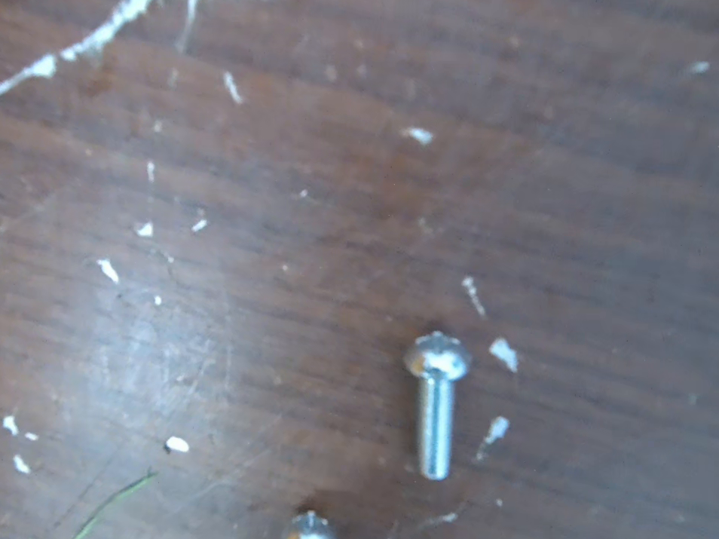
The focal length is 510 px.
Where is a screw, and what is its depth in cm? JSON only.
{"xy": [436, 359], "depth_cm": 7.8}
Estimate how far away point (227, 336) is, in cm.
8.7
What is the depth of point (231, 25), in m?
0.07
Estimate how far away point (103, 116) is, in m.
0.08
